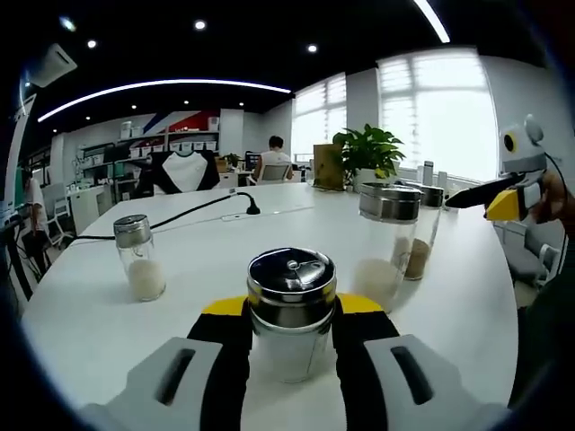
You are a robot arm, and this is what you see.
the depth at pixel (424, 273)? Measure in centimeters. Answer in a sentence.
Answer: Pixel (424, 273) has a depth from the camera of 21.2 centimeters.
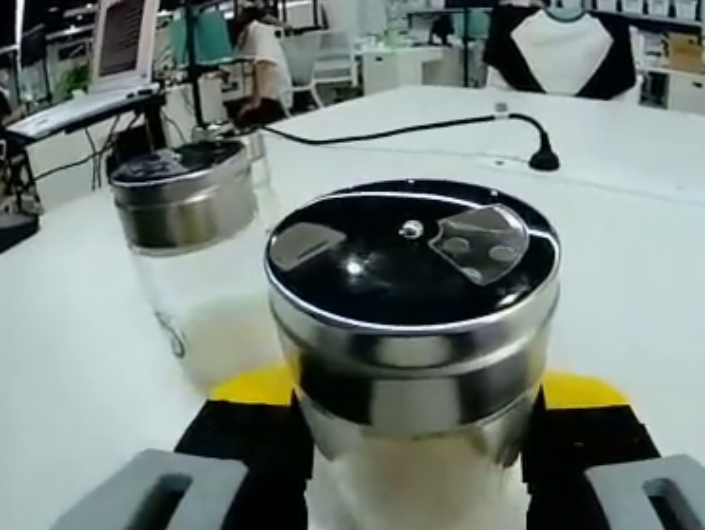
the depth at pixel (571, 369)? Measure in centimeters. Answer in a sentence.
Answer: Pixel (571, 369) has a depth from the camera of 17.6 centimeters.
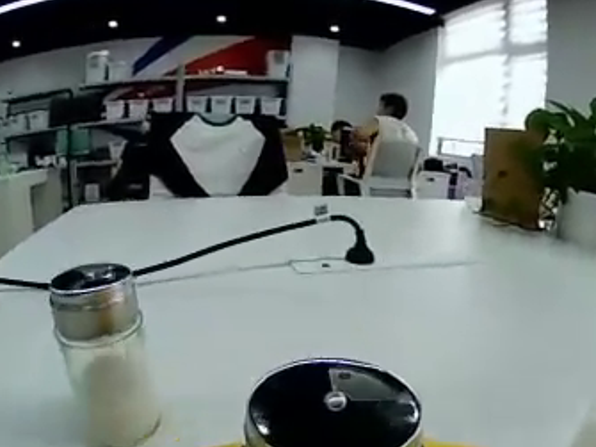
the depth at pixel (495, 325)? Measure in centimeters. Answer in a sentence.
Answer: Pixel (495, 325) has a depth from the camera of 30.2 centimeters.
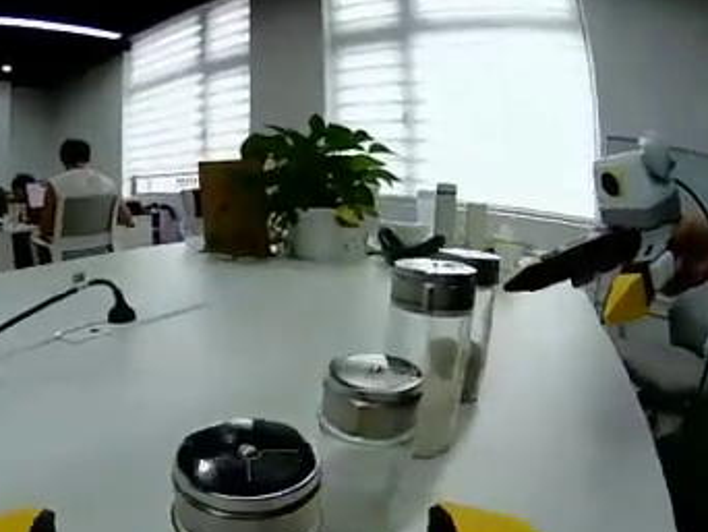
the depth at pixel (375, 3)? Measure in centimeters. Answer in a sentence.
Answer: Pixel (375, 3) has a depth from the camera of 255.3 centimeters.
